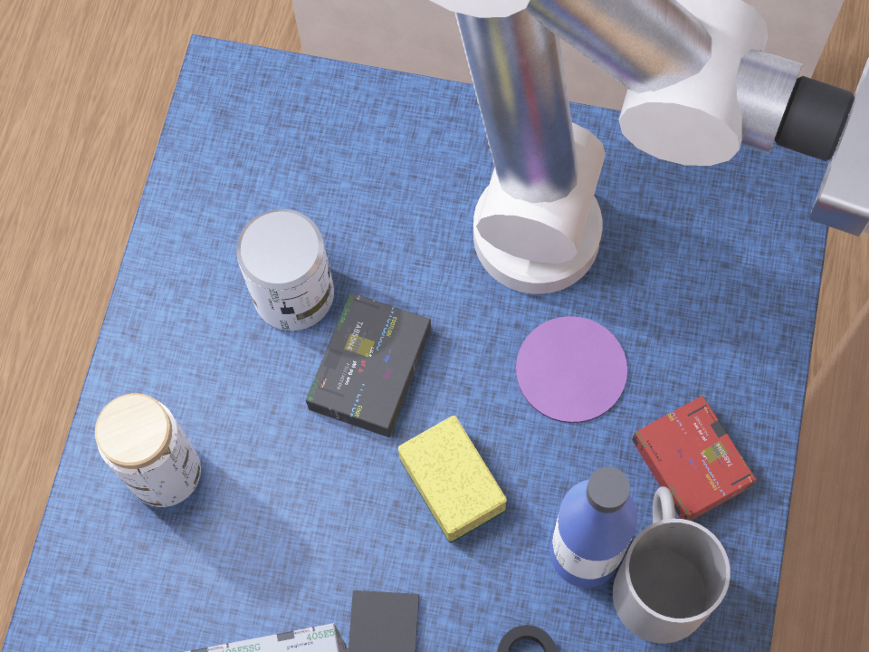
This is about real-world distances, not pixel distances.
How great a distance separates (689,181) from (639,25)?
41.2cm

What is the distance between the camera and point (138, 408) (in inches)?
46.79

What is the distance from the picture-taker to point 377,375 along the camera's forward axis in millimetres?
1309

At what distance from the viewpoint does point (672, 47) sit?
102.9 centimetres

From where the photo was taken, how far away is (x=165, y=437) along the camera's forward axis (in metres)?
1.180

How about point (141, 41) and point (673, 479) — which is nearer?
point (673, 479)

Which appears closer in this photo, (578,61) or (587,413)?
(587,413)

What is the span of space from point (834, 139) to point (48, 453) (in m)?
1.340

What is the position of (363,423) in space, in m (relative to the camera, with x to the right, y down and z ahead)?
(-0.062, 0.085, 1.304)

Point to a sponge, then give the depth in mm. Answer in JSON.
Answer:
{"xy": [452, 479], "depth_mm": 1263}

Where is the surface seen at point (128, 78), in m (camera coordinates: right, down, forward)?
(-0.465, -0.376, 2.275)

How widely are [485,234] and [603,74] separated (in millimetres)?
690

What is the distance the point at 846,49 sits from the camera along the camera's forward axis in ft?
7.427

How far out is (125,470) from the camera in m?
1.190

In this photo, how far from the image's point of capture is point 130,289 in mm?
1374

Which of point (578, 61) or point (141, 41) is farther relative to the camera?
point (141, 41)

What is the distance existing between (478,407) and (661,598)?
0.749ft

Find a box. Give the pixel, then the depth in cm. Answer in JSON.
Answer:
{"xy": [368, 364], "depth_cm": 131.2}

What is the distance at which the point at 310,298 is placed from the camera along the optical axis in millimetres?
1295
